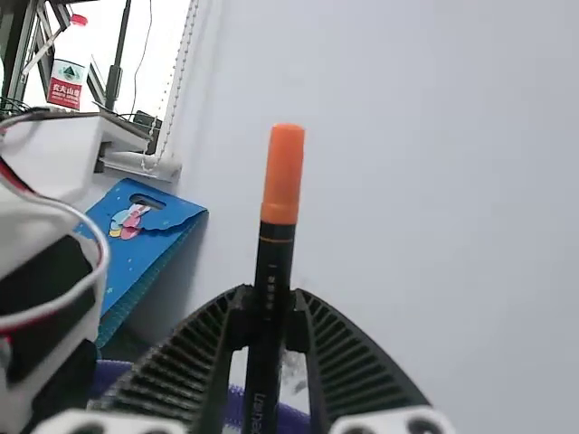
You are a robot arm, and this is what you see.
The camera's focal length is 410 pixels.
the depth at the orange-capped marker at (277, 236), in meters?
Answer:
0.125 m
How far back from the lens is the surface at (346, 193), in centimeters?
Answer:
47.0 cm
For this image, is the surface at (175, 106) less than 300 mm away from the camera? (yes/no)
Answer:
no
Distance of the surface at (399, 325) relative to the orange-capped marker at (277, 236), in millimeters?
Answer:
337 mm
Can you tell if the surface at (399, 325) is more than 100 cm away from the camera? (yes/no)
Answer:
no
